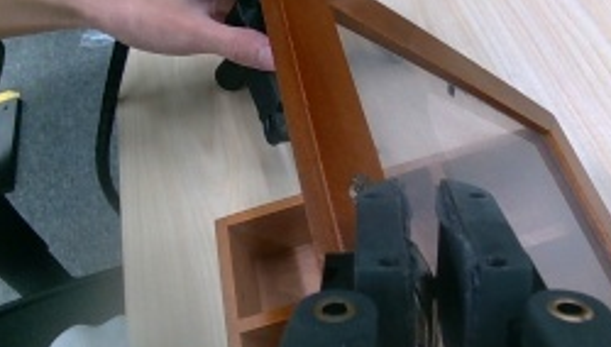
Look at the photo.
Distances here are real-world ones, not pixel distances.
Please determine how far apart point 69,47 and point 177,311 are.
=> 56.2in
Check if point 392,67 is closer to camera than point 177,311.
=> yep
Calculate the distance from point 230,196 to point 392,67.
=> 7.2in
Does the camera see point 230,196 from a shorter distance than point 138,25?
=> nope
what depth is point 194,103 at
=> 17.3in
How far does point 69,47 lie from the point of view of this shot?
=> 62.1in
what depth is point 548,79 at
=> 14.6in
